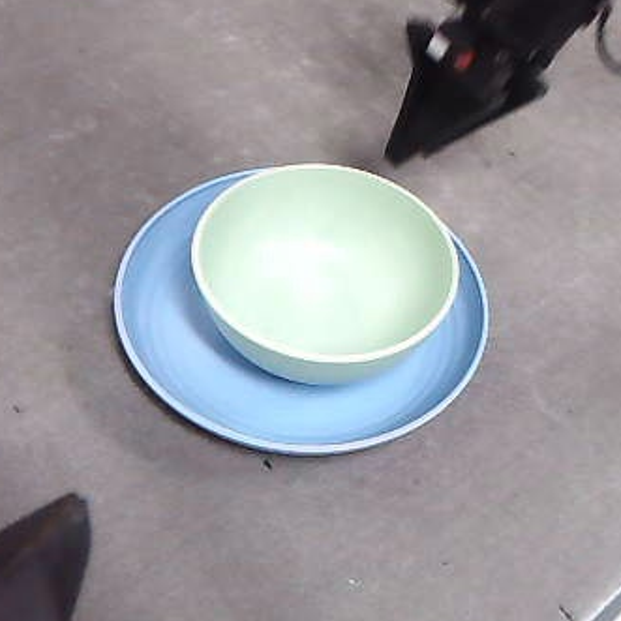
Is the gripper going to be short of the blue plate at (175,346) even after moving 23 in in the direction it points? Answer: no
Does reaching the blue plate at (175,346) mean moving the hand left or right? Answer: left
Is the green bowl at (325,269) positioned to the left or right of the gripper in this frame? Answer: left
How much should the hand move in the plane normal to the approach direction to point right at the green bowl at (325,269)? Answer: left: 4.9 cm / down: 8.0 cm
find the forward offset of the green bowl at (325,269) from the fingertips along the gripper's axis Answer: approx. 36.4 cm
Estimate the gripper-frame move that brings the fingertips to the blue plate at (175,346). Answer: left: 12.2 cm / down: 10.3 cm / forward: 30.3 cm
